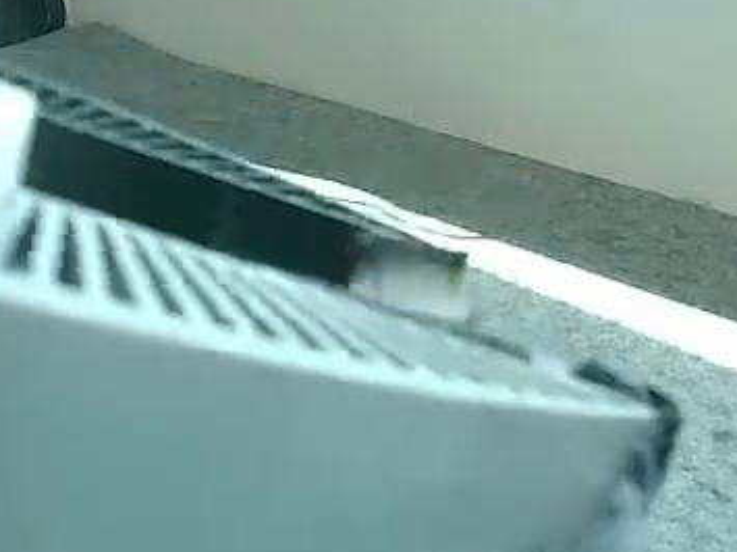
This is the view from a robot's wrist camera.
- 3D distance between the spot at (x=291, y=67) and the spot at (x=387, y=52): 0.085 m
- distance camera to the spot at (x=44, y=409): 0.053 m
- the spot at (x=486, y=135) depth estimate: 0.560 m
